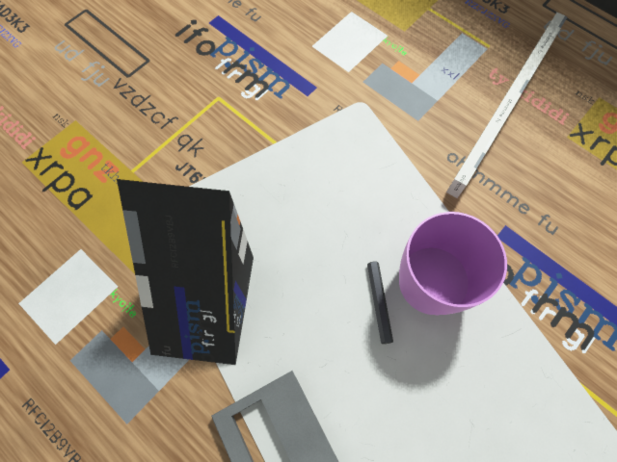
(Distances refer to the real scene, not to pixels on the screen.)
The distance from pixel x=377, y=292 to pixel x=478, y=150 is 13.5 cm.
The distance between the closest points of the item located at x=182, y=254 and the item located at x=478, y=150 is 16.0 cm.
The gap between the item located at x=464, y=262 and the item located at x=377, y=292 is 1.2 cm.
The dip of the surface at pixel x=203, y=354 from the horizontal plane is 55 degrees.
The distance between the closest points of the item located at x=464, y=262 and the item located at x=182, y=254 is 10.2 cm.
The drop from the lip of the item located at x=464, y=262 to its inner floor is 5.2 cm.
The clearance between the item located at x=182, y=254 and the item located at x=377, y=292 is 8.4 cm.
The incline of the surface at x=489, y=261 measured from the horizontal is 86 degrees.
